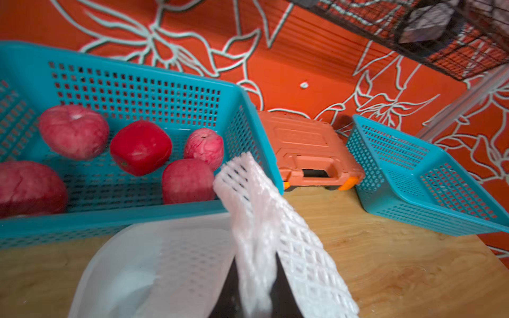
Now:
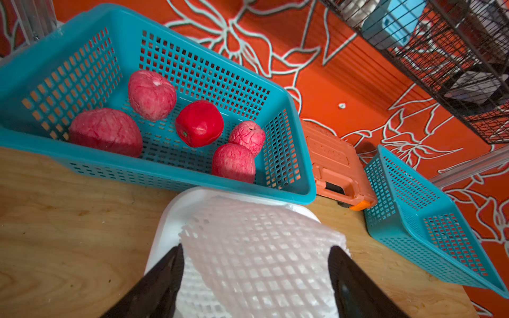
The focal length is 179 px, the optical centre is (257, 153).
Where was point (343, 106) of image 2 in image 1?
[306, 85]
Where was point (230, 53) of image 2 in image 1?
[165, 62]
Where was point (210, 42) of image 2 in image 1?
[138, 56]
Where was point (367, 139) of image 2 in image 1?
[342, 112]
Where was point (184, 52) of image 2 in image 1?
[107, 73]
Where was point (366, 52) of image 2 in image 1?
[310, 21]
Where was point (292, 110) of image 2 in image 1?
[247, 104]
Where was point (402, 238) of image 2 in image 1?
[398, 205]
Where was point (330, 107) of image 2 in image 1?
[292, 90]
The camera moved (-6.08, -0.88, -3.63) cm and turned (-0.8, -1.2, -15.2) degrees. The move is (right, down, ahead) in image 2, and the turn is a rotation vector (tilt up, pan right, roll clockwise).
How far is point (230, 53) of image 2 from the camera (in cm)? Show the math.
Same point in image 1: (165, 62)
Lens distortion: small, but non-square pixels can throw off triangulation
Estimated depth: about 36.9 cm
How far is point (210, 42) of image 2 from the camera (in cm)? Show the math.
Same point in image 1: (138, 56)
Lens distortion: small, but non-square pixels can throw off triangulation
Estimated depth: about 35.3 cm
